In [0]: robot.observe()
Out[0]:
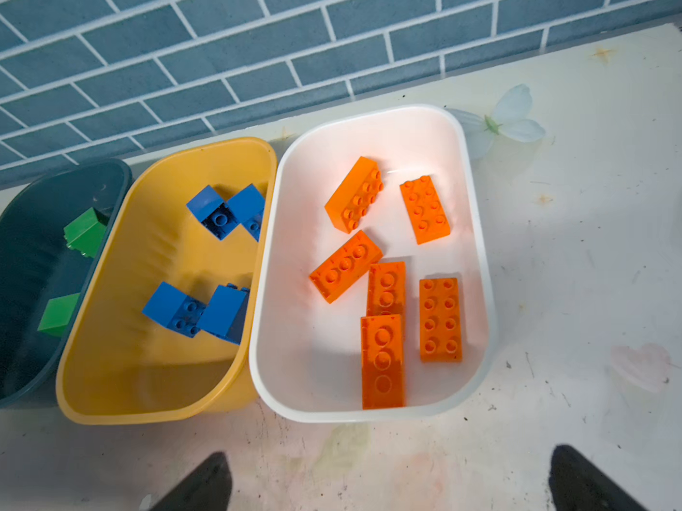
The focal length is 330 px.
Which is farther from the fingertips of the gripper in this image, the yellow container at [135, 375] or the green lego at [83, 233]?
The green lego

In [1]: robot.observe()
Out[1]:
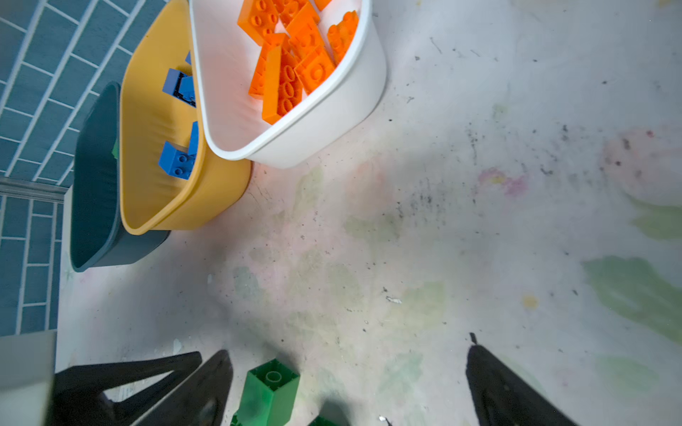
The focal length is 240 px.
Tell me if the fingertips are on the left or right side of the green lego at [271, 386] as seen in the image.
Right

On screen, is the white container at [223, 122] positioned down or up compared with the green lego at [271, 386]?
Up

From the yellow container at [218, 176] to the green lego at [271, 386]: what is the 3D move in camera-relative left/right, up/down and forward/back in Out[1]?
Right 6.4 cm / down 16.3 cm / back 4.3 cm

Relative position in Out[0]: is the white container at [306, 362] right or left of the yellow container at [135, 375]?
Right

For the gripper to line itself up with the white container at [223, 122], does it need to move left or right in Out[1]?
Left

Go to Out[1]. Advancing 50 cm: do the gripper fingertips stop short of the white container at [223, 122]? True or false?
False

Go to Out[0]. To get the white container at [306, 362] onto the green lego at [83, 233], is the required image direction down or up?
Up

